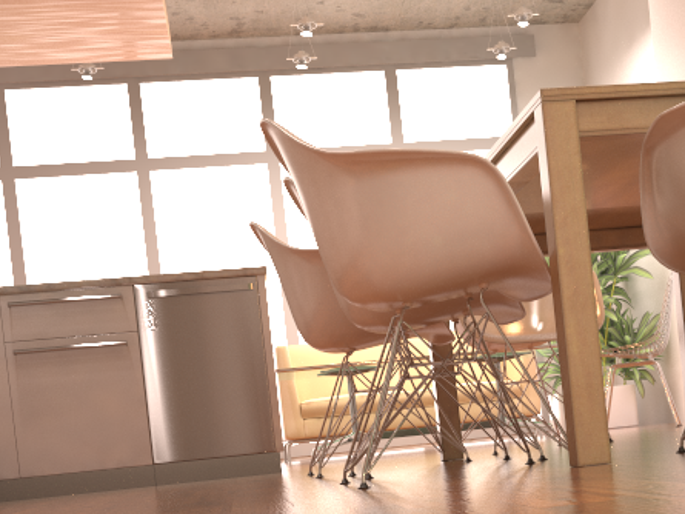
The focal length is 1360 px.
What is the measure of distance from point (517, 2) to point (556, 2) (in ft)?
1.07

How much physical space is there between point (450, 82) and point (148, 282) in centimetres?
600

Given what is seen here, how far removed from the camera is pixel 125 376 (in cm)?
594

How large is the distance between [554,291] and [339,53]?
8.68 m

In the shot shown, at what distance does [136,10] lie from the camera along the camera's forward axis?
8.09 meters

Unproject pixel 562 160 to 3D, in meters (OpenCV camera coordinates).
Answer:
(0.47, -0.21, 2.94)

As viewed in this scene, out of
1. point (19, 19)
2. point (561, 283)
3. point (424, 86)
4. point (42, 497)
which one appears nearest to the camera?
point (561, 283)

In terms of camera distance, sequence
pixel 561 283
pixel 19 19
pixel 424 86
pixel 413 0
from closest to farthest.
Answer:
1. pixel 561 283
2. pixel 19 19
3. pixel 413 0
4. pixel 424 86

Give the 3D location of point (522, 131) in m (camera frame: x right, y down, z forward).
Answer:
(0.42, -0.29, 3.23)

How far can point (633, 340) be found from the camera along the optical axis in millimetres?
9773

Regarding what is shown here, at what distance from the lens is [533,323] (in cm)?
562

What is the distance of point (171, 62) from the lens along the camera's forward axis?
11.3 m

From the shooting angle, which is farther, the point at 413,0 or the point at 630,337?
the point at 413,0

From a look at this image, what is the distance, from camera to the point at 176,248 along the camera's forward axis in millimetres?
11174

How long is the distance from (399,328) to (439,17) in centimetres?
846

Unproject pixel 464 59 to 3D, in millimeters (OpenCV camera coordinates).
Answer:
(1015, -1604, 11525)

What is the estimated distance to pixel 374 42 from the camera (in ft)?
37.7

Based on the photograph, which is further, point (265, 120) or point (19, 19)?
point (19, 19)

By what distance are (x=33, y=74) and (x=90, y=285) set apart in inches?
222

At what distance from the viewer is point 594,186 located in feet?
13.4

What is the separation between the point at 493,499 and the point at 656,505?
1.67 feet

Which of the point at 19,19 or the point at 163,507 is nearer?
the point at 163,507

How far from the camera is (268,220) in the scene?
37.0 feet
